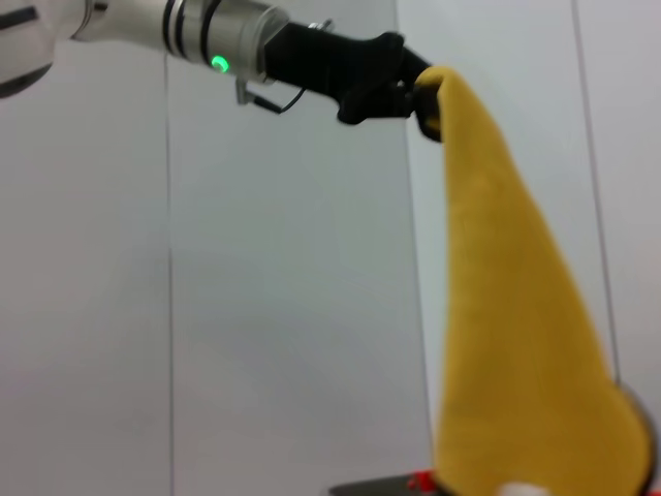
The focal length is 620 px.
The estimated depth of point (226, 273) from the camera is 0.905 metres.
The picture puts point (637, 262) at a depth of 0.633 metres.
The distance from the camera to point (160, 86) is 0.920 metres.
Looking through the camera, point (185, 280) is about 0.880 metres away.
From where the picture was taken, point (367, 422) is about 0.947 metres away.
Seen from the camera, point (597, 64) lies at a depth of 0.701 metres.
